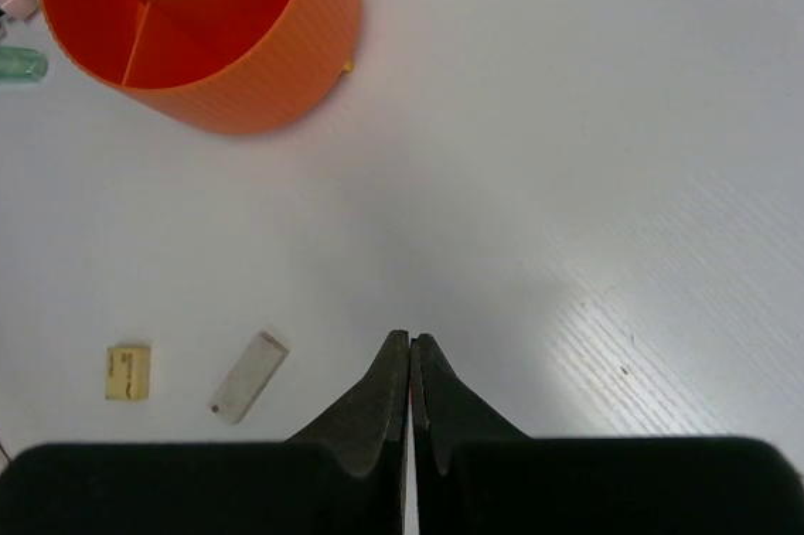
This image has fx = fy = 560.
If the yellowish square block at x=128, y=371 and the pale oblong block at x=249, y=375 swapped places, which way would the pale oblong block at x=249, y=375 have to move across the image, left or right? Return JSON.
Answer: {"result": "left"}
Suppose the yellowish square block at x=128, y=371 is dragged straight away from the pale oblong block at x=249, y=375. Which way does it move in the camera's view, left or right? Return JSON.
Answer: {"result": "left"}
